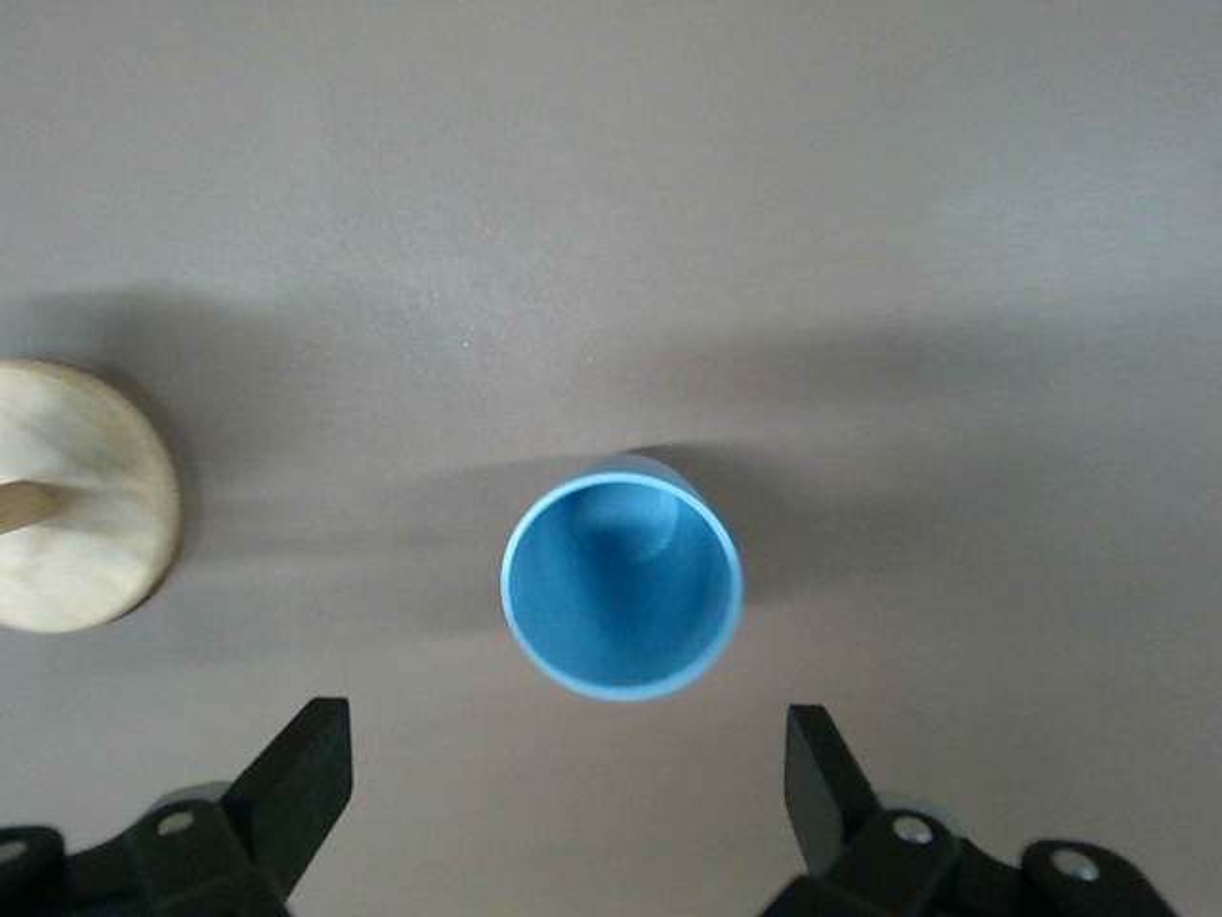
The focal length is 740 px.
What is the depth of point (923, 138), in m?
0.315
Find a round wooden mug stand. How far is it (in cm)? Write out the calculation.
Position in the image: (90, 511)
Edge pixels: (90, 375), (90, 625)
Apparent span = 625 - 375 = 250 px
Real span ≈ 11.9 cm
Depth = focal length · real span / apparent span = 740 · 11.9 / 250 = 35.2 cm
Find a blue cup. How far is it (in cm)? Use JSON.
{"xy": [621, 572], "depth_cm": 34.4}
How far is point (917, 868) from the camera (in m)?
0.097
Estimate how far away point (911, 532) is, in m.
0.346
